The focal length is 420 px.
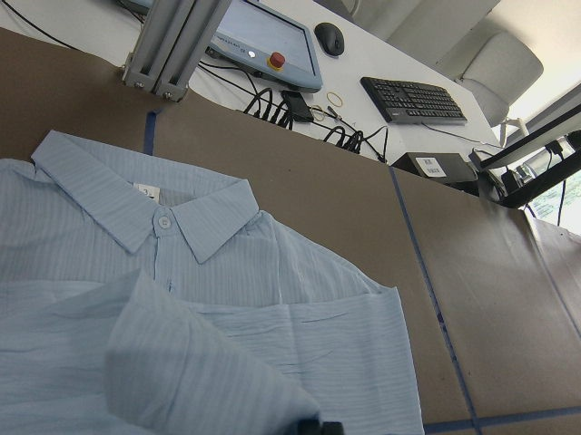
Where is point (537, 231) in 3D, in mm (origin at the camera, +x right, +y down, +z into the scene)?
(541, 25, 923)

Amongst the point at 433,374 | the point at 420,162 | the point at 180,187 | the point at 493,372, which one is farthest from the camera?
the point at 420,162

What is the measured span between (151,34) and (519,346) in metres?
0.656

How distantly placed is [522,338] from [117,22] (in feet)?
2.678

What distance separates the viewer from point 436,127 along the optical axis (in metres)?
1.191

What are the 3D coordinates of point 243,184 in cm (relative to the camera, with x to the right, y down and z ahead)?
(-5.5, -4.2, 49.5)

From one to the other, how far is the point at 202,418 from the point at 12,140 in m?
0.316

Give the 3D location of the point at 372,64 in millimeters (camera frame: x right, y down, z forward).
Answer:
(225, -429, 1164)

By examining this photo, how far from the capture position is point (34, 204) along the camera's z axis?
1.144 ft

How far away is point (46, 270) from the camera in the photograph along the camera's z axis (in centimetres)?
32.6

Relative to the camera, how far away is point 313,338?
1.425ft

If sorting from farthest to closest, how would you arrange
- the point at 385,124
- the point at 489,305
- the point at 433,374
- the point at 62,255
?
the point at 385,124
the point at 489,305
the point at 433,374
the point at 62,255

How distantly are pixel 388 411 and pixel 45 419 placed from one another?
31.3 centimetres

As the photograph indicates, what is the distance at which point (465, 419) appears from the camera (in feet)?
1.619

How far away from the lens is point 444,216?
2.383 feet

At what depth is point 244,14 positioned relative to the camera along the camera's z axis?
858 mm

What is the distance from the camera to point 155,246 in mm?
391

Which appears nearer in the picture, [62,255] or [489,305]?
[62,255]

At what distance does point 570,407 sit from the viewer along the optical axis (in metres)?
0.631

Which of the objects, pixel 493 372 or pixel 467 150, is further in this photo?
pixel 467 150

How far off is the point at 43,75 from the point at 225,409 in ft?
1.292

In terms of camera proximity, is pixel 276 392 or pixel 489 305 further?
pixel 489 305

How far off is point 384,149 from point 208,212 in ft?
1.976
